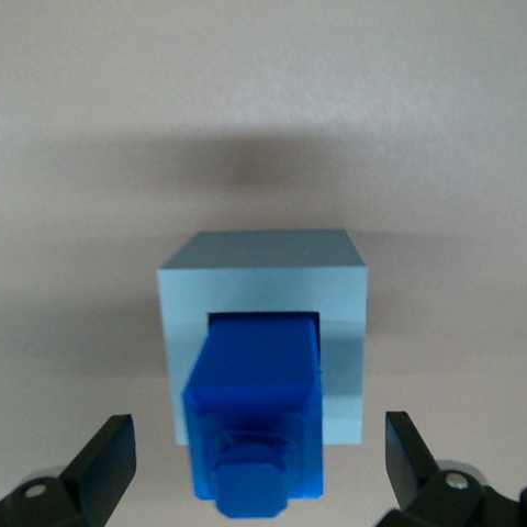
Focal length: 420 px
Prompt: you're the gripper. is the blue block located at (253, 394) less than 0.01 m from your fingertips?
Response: no

